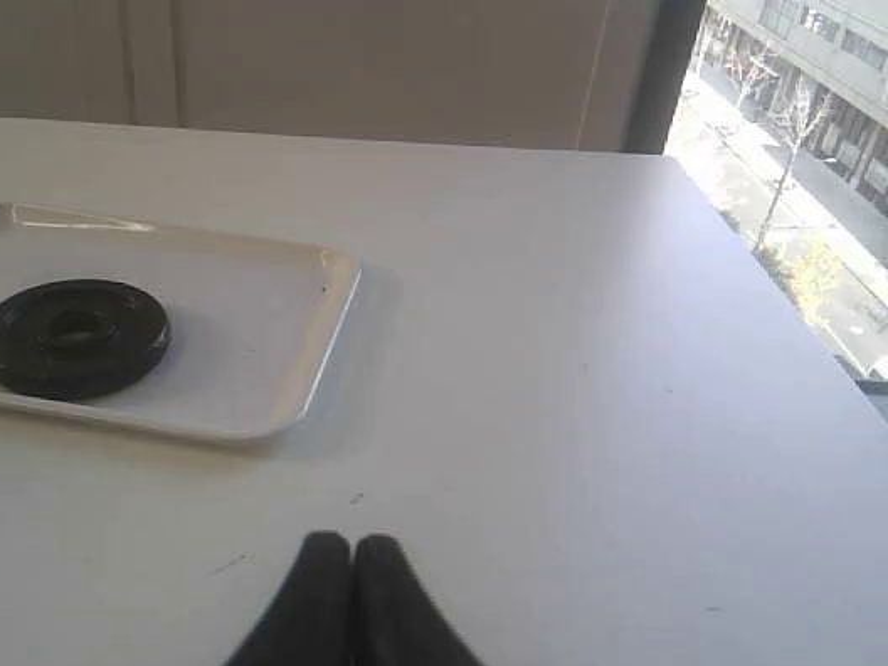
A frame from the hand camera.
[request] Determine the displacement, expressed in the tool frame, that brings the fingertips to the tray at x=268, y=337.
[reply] Left 3.8 centimeters, then down 6.5 centimeters, then forward 31.4 centimeters
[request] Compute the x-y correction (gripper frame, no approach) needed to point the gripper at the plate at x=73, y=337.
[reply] Left 13.1 centimeters, then down 5.6 centimeters
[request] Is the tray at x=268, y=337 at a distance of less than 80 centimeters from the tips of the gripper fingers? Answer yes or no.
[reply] Yes
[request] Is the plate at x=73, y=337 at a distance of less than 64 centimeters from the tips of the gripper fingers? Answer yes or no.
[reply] Yes
